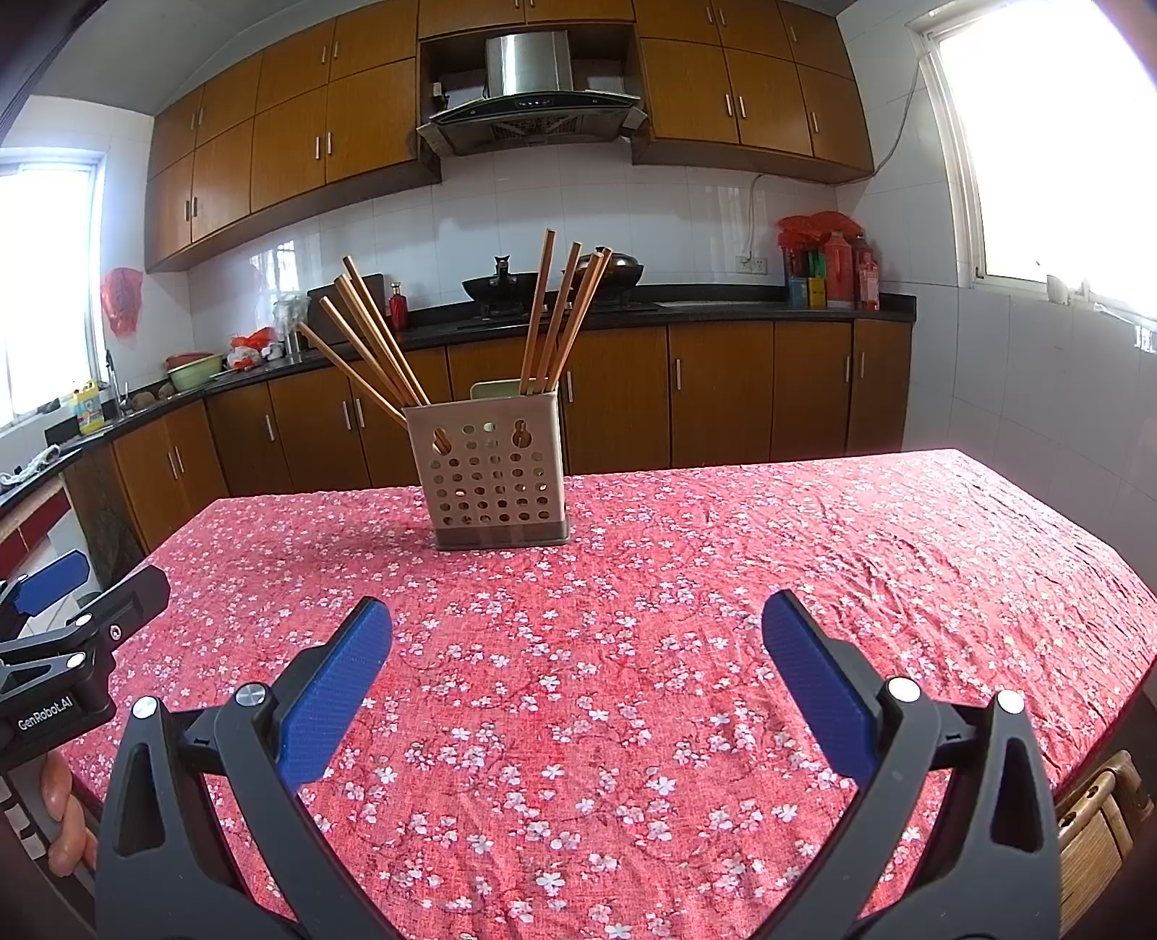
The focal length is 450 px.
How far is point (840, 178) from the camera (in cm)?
160.1
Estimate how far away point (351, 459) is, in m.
1.541
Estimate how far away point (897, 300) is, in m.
1.518
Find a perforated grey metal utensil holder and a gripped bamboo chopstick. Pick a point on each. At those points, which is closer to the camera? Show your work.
Perforated grey metal utensil holder: pixel (496, 491), depth: about 39.0 cm
Gripped bamboo chopstick: pixel (552, 334), depth: about 32.4 cm
Comparison: 32.4 < 39.0
Answer: gripped bamboo chopstick
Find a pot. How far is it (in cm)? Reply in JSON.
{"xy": [624, 269], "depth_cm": 155.0}
